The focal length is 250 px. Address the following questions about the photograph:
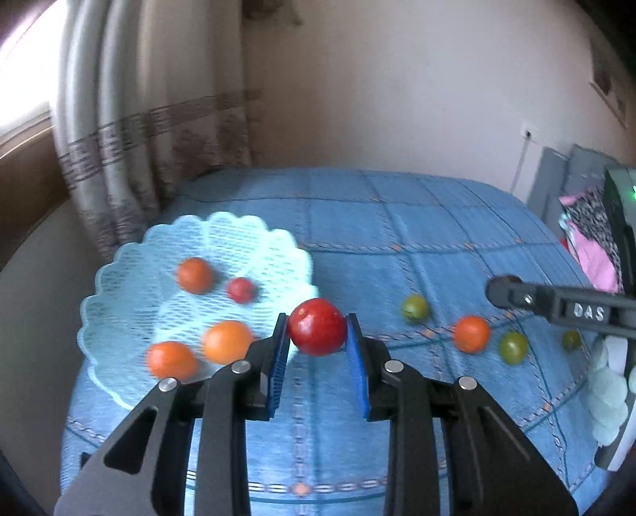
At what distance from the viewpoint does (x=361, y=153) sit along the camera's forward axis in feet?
3.58

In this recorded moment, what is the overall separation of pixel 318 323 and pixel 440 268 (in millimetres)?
238

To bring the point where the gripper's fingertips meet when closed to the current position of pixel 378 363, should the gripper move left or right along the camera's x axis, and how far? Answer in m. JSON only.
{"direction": "right", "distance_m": 0.022}

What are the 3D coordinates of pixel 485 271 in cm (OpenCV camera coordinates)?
(23.5, 1.5, 28.4)

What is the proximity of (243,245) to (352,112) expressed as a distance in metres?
1.00

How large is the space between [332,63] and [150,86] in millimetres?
867

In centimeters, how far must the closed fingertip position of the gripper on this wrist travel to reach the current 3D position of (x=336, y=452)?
10.4

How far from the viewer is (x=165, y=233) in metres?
0.24

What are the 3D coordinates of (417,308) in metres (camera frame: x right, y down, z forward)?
(0.096, 0.045, 0.218)

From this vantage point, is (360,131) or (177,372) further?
(360,131)

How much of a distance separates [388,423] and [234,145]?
0.78 metres

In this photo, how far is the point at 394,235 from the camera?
334 mm

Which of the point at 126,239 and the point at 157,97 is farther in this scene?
the point at 157,97

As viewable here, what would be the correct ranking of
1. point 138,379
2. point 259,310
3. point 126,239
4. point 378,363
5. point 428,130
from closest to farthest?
point 378,363, point 138,379, point 259,310, point 126,239, point 428,130

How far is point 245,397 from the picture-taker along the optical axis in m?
0.07

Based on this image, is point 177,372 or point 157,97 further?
point 157,97

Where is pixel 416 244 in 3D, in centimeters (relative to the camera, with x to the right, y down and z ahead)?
(13.9, -2.3, 32.1)

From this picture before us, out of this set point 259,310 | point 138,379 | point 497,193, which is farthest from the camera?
point 497,193

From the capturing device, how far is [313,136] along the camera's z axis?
1035 mm

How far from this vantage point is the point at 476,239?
0.34 metres

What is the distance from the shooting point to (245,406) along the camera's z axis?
6.3cm

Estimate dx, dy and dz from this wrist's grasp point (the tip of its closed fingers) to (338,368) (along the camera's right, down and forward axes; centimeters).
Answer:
(1.8, 5.4, 5.9)

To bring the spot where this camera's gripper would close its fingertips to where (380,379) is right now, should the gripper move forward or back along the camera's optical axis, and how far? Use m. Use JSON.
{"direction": "back", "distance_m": 0.056}

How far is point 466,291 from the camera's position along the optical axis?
0.852 feet

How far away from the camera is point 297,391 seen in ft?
0.57

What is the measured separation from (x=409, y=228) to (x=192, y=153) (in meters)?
0.50

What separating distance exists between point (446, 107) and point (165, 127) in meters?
1.20
